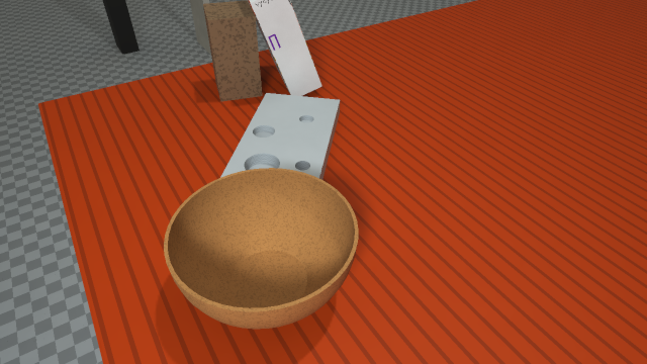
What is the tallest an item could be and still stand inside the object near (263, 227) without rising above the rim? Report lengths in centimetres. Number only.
5.4
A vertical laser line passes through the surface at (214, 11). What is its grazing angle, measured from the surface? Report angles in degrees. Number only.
90
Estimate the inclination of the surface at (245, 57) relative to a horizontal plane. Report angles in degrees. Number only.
90
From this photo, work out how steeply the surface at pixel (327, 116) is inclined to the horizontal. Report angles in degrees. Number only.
0
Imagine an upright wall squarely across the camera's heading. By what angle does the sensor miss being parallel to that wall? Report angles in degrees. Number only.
41
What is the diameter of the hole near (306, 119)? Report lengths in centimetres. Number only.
1.5
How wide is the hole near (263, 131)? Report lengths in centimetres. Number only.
2.2
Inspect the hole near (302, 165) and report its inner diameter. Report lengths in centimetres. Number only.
1.4
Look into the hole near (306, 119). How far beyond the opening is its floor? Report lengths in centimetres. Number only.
0.6
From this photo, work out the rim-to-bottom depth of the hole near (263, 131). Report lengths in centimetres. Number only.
0.8
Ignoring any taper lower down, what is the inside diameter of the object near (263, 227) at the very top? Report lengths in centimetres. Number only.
11.5
